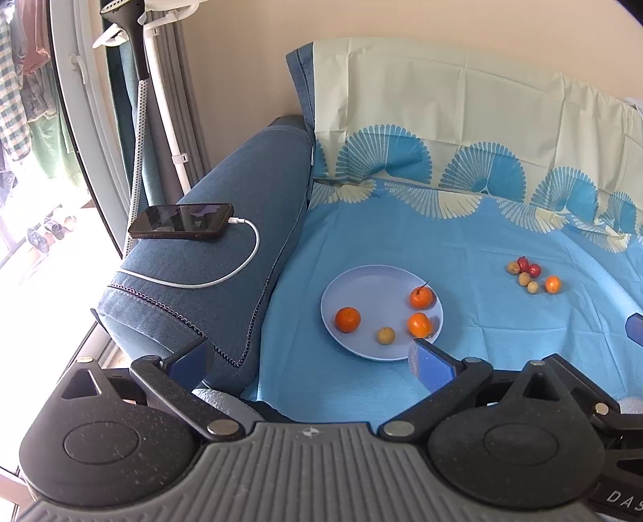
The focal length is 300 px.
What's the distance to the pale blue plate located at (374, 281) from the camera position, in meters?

0.526 meters from the camera.

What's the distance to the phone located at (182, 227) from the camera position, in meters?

0.395 meters from the camera.

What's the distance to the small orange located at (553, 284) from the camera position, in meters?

0.468 meters from the camera.

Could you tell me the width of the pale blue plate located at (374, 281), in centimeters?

Somewhere near 20.1 centimeters.

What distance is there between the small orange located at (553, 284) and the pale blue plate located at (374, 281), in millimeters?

Close to 388 millimeters.

